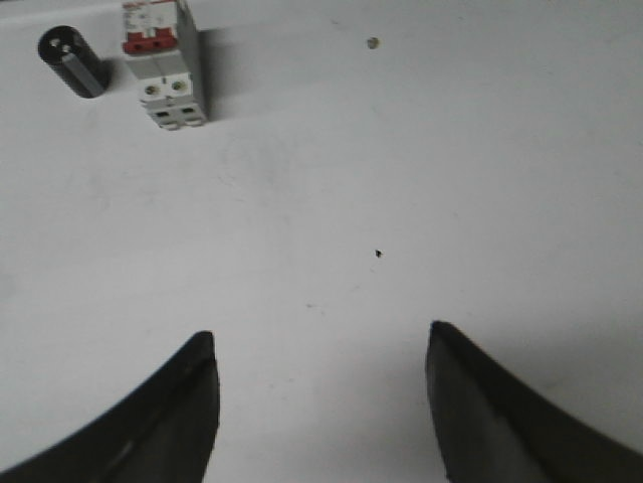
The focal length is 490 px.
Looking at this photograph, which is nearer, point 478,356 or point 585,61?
point 478,356

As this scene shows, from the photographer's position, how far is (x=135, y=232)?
1.134ft

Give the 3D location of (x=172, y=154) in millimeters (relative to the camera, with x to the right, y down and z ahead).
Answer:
(-106, -55, 361)

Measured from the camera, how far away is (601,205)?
0.344m

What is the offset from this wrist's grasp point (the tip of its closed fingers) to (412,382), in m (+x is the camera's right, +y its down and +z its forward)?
(0.057, 0.065, 0.198)

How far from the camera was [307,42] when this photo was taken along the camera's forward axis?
1.259ft

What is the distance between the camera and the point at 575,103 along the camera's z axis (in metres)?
0.366

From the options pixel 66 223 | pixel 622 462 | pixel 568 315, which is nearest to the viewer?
pixel 622 462

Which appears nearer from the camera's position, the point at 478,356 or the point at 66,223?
the point at 478,356

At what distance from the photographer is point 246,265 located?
0.338 metres

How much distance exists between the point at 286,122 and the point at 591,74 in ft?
0.753

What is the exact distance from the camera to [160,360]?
322mm

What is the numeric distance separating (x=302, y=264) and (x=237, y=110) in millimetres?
127

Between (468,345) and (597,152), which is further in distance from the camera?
(597,152)

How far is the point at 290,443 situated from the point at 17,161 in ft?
0.903

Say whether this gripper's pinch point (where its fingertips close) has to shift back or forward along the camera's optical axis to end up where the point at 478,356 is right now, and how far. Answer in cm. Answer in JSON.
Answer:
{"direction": "back", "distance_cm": 2.1}

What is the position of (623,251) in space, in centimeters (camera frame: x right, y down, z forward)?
(20.5, 1.4, 33.5)

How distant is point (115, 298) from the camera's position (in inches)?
13.13

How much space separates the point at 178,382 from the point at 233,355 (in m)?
0.242

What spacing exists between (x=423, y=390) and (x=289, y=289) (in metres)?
0.107

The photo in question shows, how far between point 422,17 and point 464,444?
364mm

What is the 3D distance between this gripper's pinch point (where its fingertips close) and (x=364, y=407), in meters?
0.212

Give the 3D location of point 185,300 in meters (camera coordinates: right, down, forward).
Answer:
(-0.089, 0.047, 0.332)

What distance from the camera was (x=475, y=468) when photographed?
0.285ft

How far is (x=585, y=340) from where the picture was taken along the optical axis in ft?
1.048

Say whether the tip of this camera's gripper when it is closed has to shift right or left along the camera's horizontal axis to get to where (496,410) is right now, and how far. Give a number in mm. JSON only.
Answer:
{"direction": "right", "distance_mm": 25}

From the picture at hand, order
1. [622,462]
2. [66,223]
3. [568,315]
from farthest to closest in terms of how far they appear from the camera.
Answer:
[66,223] > [568,315] > [622,462]
